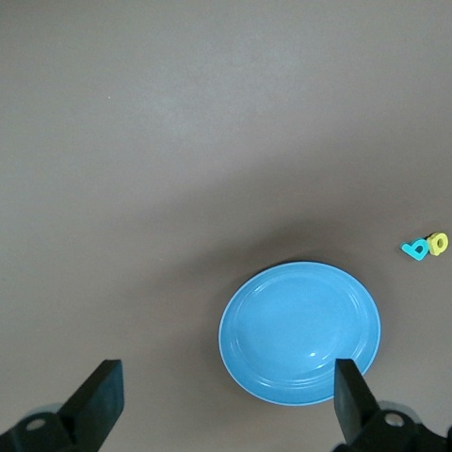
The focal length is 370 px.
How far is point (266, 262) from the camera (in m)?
0.441
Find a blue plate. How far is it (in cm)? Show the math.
Pixel: (300, 315)
Endpoints: (234, 380), (361, 285)
Apparent size = √((361 − 234)² + (380 − 285)²) = 159 px
Physical size ≈ 19.5 cm
Depth = focal length × physical size ÷ apparent size = 370 × 19.5 ÷ 159 = 45.4 cm
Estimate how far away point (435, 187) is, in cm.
42.6
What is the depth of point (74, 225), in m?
0.420
